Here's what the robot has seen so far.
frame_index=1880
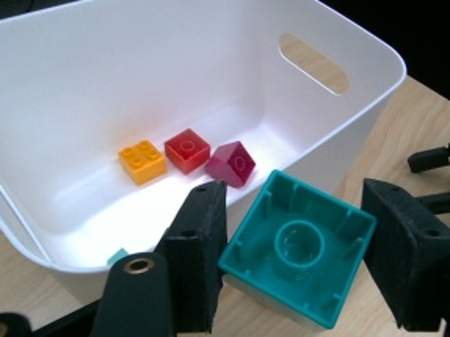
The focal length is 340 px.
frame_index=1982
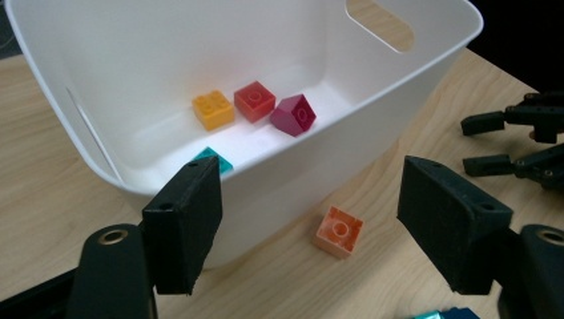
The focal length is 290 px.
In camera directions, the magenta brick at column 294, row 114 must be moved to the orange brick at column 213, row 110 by 0.080 m left, 0.004 m up and 0.001 m back.
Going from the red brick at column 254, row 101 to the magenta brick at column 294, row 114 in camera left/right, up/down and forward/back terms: 0.040 m right, 0.015 m down and 0.010 m back.
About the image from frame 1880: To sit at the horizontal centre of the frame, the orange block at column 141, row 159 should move right.
